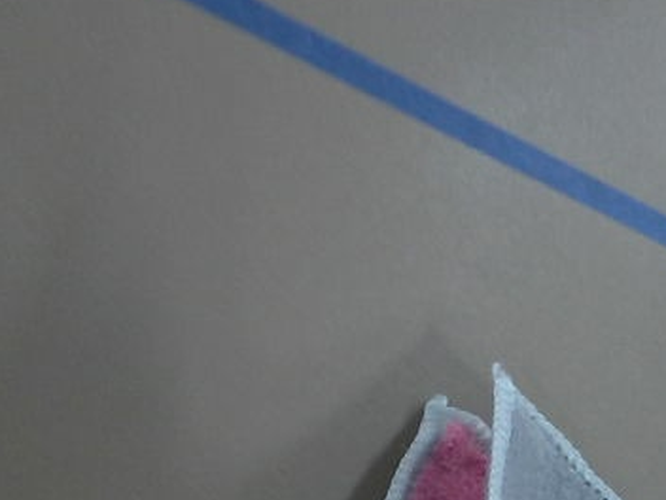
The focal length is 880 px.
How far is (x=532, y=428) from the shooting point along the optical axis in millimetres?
231

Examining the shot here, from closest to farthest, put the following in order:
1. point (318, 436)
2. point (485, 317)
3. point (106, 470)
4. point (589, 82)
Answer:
1. point (106, 470)
2. point (318, 436)
3. point (485, 317)
4. point (589, 82)

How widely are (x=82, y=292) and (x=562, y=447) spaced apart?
0.13 metres

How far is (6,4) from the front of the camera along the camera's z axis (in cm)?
21.6

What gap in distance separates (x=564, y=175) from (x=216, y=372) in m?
0.12

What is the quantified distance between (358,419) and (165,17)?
0.370 feet

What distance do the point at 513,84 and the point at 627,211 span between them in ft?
0.18

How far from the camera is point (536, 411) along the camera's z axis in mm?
236

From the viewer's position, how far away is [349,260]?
235 mm

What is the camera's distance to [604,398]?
0.26m

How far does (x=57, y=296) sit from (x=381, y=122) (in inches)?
3.85

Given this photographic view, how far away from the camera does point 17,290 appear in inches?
8.00

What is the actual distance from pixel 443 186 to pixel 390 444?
75 mm

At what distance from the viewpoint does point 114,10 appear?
0.23m

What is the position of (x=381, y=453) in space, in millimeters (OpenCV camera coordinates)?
(12, 53, 226)

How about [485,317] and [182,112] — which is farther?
[485,317]

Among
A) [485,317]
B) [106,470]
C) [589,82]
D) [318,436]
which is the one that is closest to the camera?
[106,470]

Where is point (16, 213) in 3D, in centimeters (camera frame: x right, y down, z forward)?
(-7.1, -0.8, 20.7)

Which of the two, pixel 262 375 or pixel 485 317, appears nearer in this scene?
pixel 262 375

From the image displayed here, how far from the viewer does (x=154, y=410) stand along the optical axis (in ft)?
0.68

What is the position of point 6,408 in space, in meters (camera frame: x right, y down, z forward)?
(-0.071, 0.035, 0.197)

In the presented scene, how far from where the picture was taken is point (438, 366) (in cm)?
23.8

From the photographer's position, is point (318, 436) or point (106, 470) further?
point (318, 436)
